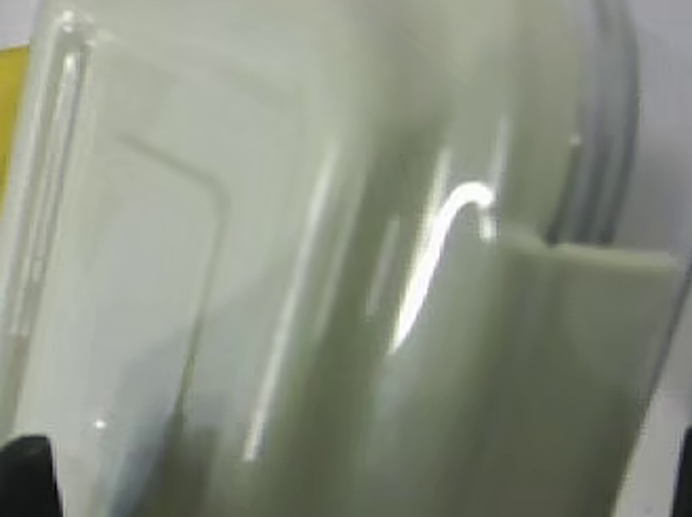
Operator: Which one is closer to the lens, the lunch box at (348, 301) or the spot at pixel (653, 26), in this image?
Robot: The lunch box at (348, 301)
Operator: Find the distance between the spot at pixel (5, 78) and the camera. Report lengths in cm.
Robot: Approximately 23.0 cm
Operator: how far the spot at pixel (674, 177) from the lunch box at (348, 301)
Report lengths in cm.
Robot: Approximately 5.4 cm
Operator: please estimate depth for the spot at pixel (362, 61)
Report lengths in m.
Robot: Approximately 0.091 m
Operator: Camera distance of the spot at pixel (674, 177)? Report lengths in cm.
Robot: Approximately 12.7 cm
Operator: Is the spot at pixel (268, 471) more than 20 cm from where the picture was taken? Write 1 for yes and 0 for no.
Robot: 0
